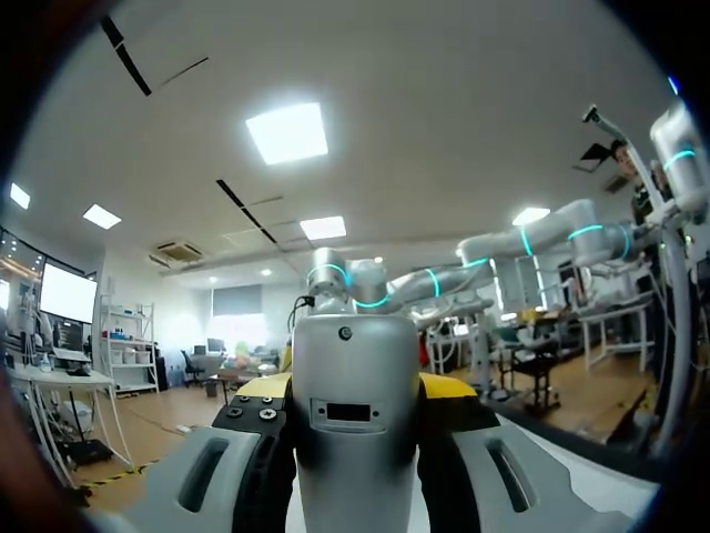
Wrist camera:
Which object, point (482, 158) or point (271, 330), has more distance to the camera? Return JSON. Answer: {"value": "point (271, 330)"}
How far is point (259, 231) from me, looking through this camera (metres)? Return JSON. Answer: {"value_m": 3.21}
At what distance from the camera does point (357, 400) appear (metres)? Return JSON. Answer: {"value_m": 0.07}
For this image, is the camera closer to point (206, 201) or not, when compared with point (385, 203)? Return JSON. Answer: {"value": true}
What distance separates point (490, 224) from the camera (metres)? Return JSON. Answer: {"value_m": 3.76}
